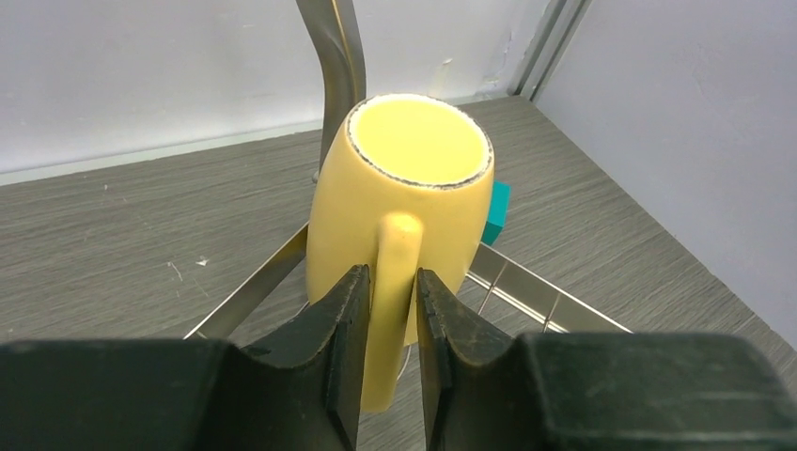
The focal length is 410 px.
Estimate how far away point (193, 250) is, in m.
0.273
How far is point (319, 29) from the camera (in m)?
0.156
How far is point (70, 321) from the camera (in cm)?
22.9
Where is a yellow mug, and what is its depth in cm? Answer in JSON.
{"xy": [405, 178], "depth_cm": 13.8}
